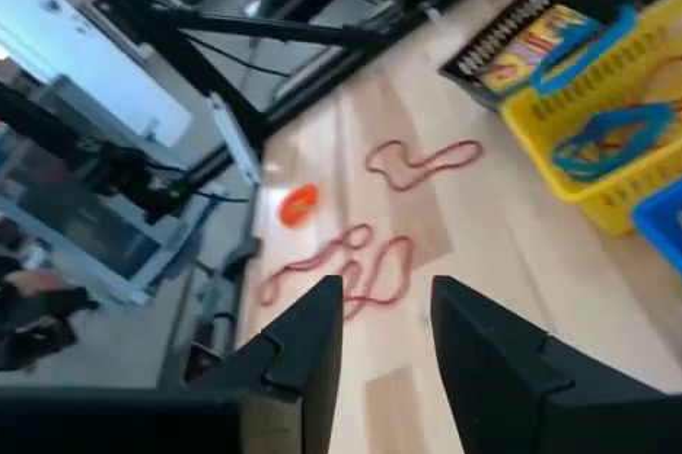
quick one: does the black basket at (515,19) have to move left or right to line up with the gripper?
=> left
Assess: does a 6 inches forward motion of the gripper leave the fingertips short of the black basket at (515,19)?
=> yes
